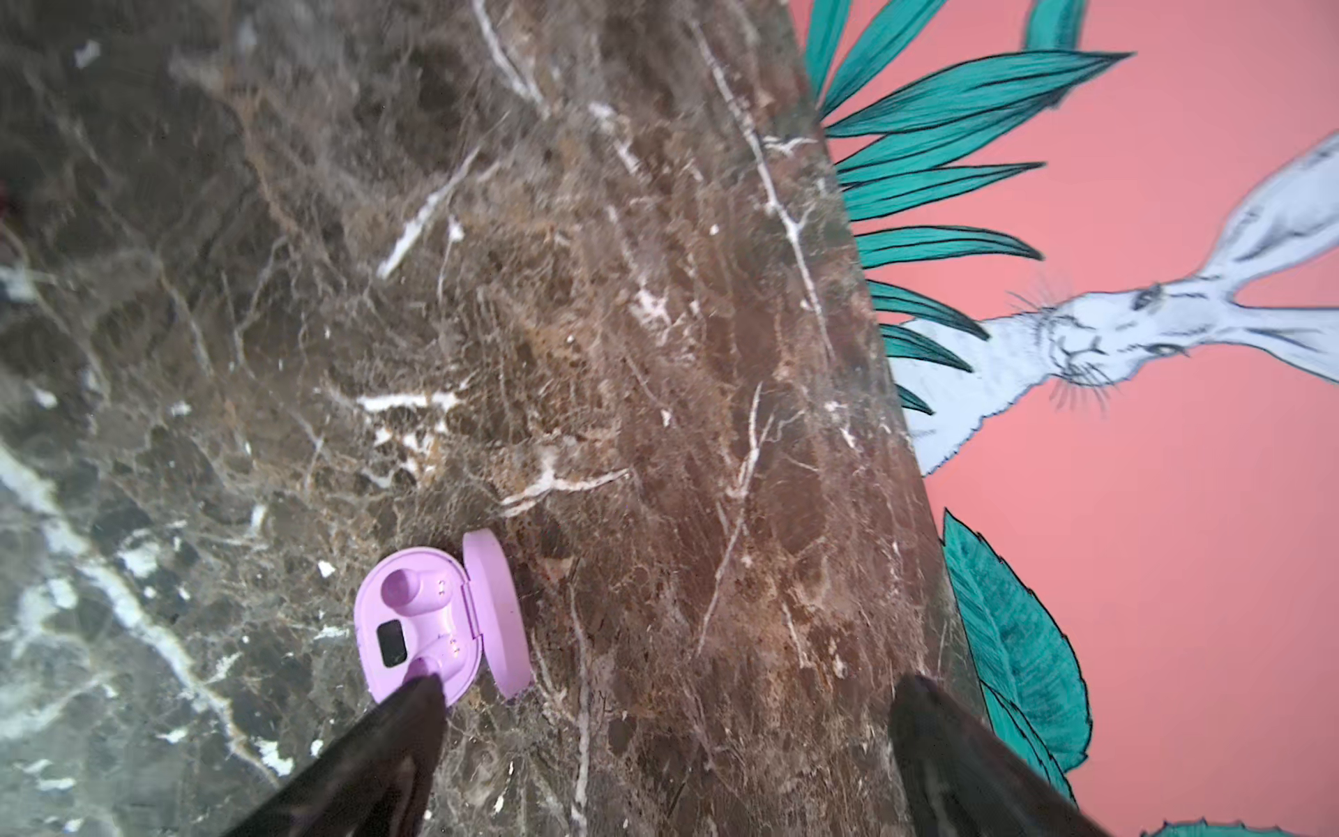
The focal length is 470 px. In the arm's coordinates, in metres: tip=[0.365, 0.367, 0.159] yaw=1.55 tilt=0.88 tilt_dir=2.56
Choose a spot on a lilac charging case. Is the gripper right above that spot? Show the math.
Lilac charging case: at (434, 612)
Where the gripper would land: (519, 641)
Offset right in the image ≈ -0.023 m
Offset up in the image ≈ 0.008 m
Image right, in the arm's axes = (cos(yaw), sin(yaw)) = (cos(1.55), sin(1.55)) = (0.021, 1.000)
Image up, in the arm's axes = (-sin(yaw), cos(yaw)) = (-1.000, 0.021)
Move = offset right × image right + offset up × image up = -0.023 × (0.021, 1.000) + 0.008 × (-1.000, 0.021) = (-0.008, -0.023) m
Goal = tip + move = (0.365, 0.367) + (-0.008, -0.023) = (0.357, 0.344) m
Distance to move = √((-0.008)² + (-0.023)²) = 0.024 m
Lined up (within 0.02 m)? 0.024 ≥ 0.02, so no
